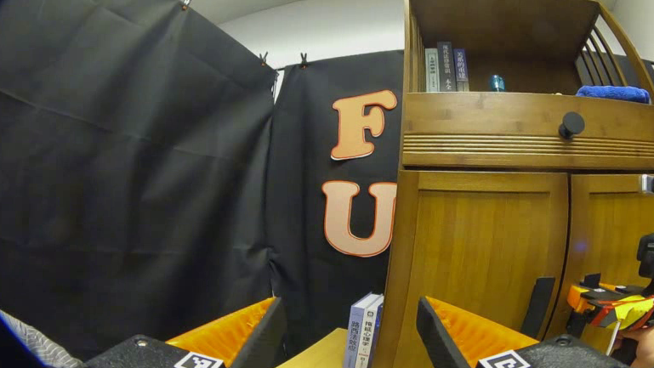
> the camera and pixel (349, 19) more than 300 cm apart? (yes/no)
No
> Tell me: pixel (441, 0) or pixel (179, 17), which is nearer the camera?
When pixel (441, 0) and pixel (179, 17) are compared by distance to the camera, the closer is pixel (441, 0).
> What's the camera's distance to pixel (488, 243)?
From the viewpoint of this photo, pixel (488, 243) is 31.9 cm away.
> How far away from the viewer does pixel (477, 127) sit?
The z-distance from the camera to pixel (477, 127) is 35.4 cm.
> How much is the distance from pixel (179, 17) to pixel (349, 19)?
The 3D distance between pixel (179, 17) and pixel (349, 19) comes to 126.8 cm.
